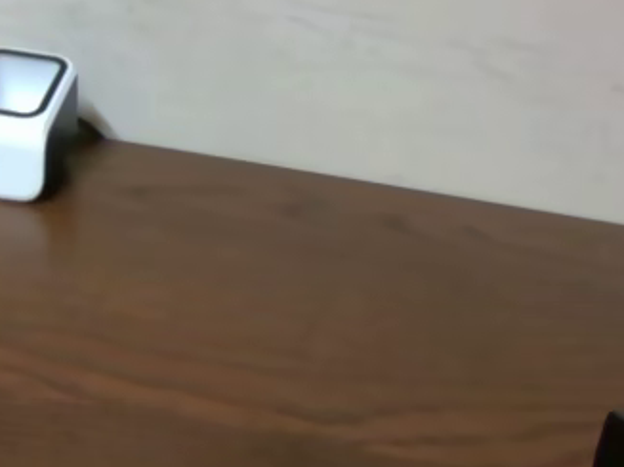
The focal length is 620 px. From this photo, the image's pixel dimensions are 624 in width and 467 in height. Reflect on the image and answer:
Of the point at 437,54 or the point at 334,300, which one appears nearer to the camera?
the point at 334,300

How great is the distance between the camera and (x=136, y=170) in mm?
542

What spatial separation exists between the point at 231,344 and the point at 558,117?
0.377m

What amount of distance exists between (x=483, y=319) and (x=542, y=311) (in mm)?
52

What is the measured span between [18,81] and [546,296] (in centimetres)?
44.2

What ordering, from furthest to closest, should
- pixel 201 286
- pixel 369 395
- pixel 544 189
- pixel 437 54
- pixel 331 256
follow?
pixel 544 189
pixel 437 54
pixel 331 256
pixel 201 286
pixel 369 395

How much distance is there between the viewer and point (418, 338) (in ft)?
1.313

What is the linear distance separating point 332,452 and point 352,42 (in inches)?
14.37

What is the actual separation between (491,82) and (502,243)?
0.465 feet

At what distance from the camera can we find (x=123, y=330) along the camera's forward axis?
0.356m

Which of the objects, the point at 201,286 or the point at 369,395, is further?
the point at 201,286

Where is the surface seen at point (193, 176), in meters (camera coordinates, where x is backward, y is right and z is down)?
(-0.550, -0.106, -0.051)

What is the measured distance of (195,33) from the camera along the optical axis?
0.545 m

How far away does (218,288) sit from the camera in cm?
41.0

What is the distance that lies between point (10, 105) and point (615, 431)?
1.556 feet

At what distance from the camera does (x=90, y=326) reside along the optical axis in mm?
352

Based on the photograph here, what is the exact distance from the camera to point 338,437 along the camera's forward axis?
31.4 centimetres

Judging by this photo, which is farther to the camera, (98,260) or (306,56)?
(306,56)

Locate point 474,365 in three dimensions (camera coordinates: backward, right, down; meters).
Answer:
(-0.387, 0.099, 0.081)

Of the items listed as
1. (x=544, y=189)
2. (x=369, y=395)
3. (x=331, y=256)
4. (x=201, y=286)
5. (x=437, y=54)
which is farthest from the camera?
(x=544, y=189)

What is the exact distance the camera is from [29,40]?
1.809 feet

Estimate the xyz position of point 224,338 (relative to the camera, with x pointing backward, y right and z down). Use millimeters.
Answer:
(-365, -53, 63)

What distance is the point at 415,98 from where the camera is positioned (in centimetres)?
56.5
